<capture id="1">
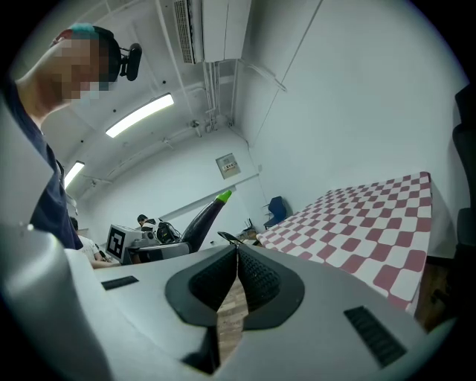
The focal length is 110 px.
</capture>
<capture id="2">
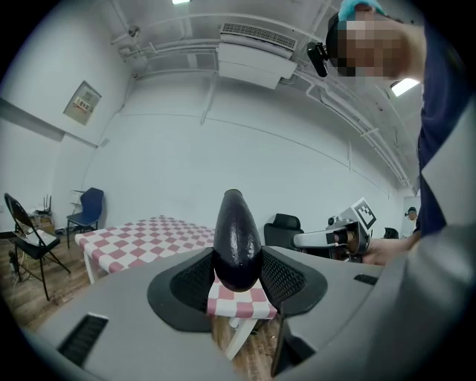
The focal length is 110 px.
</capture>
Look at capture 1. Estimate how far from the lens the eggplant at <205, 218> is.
0.7 ft
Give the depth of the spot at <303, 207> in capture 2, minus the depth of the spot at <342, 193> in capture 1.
1.8 ft
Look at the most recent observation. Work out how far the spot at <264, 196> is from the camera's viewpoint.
4.4 ft
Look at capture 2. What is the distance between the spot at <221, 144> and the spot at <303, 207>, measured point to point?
4.4 ft
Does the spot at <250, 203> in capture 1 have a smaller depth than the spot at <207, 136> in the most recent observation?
no
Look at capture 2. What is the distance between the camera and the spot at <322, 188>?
4.6 ft
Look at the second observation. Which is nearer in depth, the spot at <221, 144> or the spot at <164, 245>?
the spot at <164, 245>
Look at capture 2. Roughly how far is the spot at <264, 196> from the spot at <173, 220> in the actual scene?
3.7 ft
